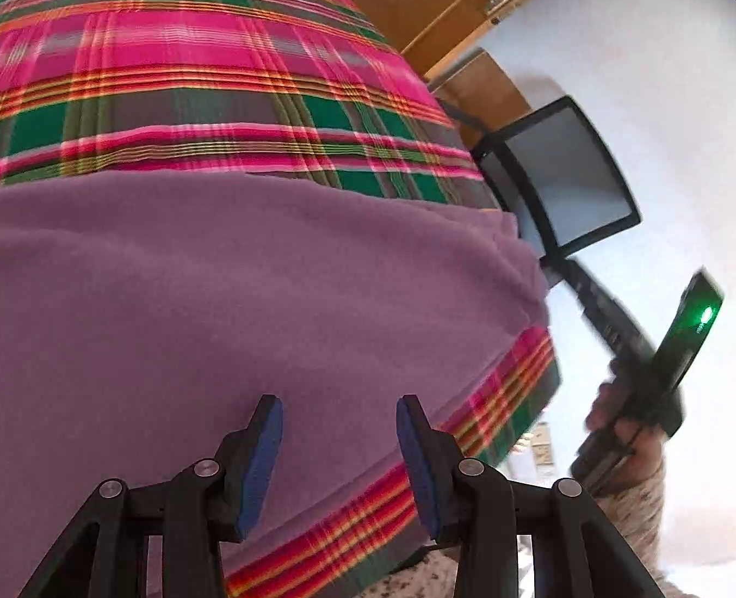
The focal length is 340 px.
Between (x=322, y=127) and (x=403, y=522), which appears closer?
(x=403, y=522)

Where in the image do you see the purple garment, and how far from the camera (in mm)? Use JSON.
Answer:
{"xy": [214, 296], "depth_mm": 126}

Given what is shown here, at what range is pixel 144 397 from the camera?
9.7 centimetres

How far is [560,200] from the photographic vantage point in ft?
2.561

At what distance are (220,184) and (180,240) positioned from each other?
3.4 cm

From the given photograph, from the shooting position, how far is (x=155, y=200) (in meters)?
0.117

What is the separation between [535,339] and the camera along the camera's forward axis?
29.4cm

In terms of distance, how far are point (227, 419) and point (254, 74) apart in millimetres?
223

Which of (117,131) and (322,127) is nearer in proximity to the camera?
(117,131)

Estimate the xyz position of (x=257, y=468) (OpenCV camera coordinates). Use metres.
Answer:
(-0.030, 0.047, 0.081)

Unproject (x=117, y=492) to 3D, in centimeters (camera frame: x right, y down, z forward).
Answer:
(-6.2, 4.8, 5.5)

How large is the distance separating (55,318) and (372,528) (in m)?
0.167

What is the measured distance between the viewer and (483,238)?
257 mm

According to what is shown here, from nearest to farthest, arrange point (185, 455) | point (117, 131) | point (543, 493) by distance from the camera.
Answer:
point (543, 493) < point (185, 455) < point (117, 131)

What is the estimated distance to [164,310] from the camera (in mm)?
111

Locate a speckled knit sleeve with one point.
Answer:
[638, 509]

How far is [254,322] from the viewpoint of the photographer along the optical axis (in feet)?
0.438

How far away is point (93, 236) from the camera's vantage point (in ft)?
0.322

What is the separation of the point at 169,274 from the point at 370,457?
12.2 centimetres
